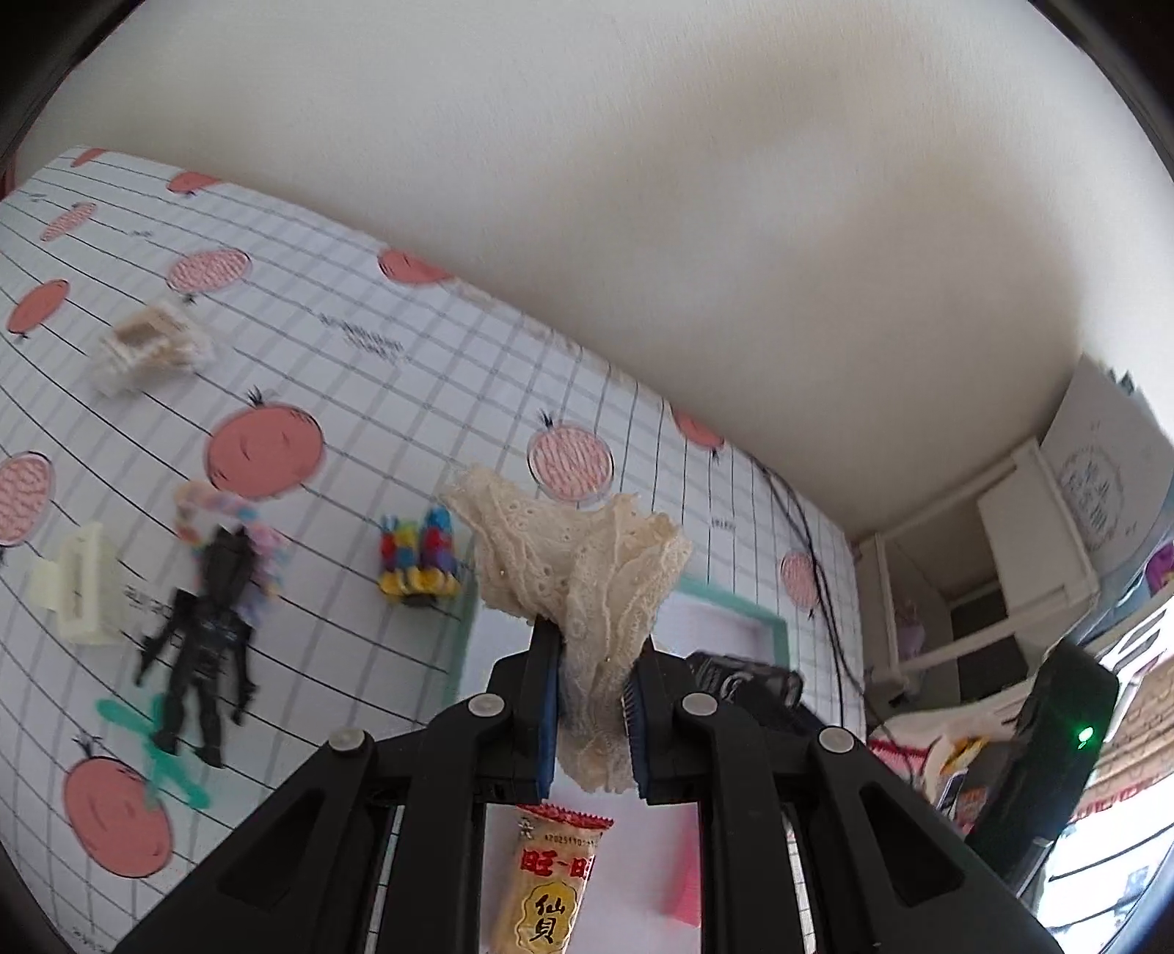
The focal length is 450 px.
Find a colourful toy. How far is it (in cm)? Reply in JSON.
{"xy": [417, 561], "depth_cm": 18.9}
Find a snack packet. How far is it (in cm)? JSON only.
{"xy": [556, 839], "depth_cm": 16.6}
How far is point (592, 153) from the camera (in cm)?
28.4
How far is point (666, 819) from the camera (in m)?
0.219
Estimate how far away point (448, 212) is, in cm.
33.8
